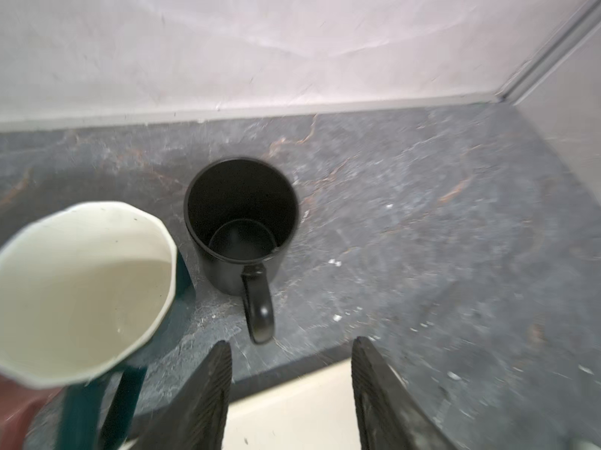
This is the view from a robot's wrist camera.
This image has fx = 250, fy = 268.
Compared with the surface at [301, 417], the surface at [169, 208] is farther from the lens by 5.5 cm.
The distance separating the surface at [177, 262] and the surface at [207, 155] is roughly 19.7 cm.
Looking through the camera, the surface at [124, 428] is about 15.1 cm away.
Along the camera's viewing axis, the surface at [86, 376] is 11.1 cm out.
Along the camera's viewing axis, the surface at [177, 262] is 14.0 cm out.
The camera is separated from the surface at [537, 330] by 29.5 cm.
